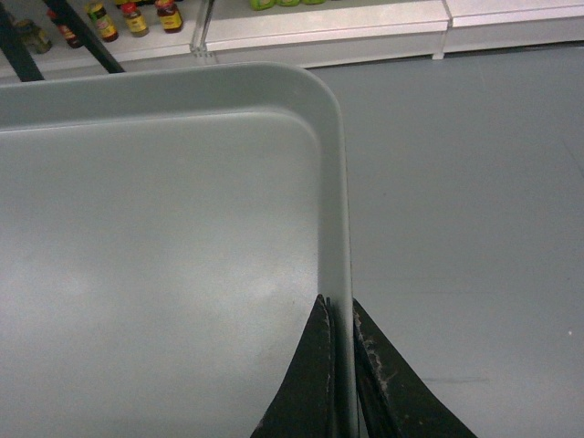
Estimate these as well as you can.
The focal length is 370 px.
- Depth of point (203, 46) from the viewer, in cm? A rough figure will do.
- About 136 cm.
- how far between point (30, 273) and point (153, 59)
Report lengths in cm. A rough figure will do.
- About 150 cm.
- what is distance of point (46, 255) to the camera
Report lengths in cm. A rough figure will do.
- About 12 cm.
